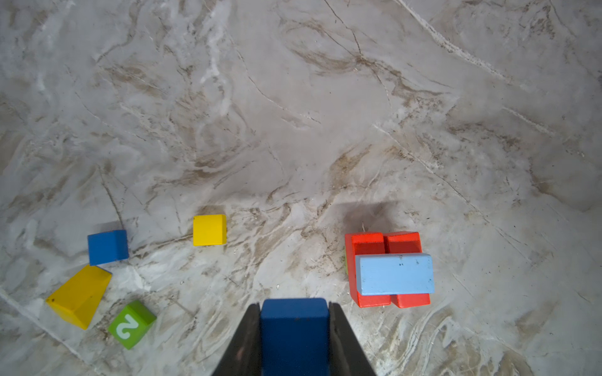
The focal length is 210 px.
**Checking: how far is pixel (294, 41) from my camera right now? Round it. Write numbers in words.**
Twenty-six centimetres

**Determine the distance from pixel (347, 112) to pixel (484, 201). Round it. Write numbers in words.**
Nineteen centimetres

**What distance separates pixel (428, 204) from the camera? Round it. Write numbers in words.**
Twenty-four centimetres

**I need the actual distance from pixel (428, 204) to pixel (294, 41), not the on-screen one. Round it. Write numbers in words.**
Twenty-four centimetres

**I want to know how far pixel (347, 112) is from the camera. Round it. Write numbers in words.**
Twenty-five centimetres

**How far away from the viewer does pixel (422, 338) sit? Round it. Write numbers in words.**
Twenty-three centimetres

